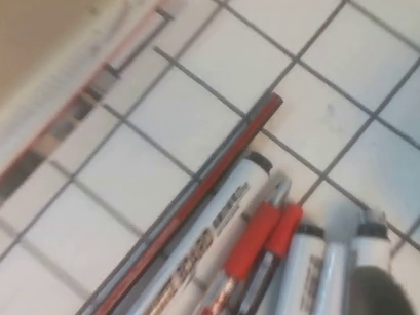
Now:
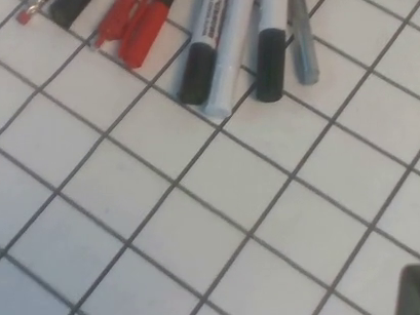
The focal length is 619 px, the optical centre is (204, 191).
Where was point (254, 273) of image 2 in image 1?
out of view
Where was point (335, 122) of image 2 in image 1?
out of view
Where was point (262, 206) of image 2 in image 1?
out of view
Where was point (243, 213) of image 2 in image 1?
out of view
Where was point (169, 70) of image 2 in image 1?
out of view
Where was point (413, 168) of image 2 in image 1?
out of view
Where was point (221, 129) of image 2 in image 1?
out of view
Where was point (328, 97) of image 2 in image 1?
out of view
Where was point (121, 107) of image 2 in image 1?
out of view
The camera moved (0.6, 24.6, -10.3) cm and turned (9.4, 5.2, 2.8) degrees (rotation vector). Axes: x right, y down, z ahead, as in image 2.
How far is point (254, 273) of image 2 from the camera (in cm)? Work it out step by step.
Match in image 1: out of view, so can't triangulate
Estimated depth ≈ 30.7 cm
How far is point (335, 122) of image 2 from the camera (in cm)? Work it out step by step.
Match in image 1: out of view, so can't triangulate
Estimated depth ≈ 34.0 cm
